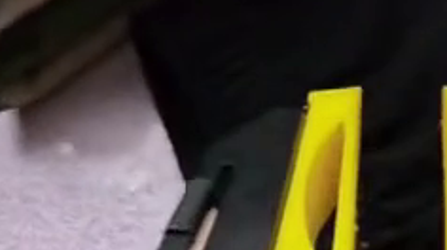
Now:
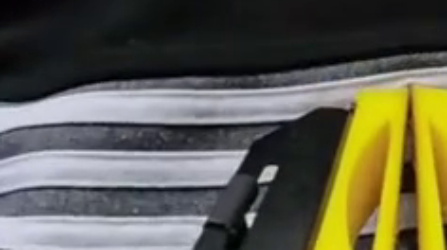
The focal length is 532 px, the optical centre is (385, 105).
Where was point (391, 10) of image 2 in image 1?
out of view
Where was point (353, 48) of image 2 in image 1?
out of view
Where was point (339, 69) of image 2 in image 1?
out of view
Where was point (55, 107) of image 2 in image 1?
out of view
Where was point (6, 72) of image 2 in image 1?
out of view
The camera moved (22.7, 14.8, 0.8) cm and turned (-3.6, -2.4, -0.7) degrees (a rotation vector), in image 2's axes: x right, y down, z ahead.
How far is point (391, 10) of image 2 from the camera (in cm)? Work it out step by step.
In image 1: out of view, so can't triangulate
Depth ≈ 19.5 cm
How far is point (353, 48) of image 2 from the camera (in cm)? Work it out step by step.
In image 1: out of view, so can't triangulate
Depth ≈ 18.9 cm
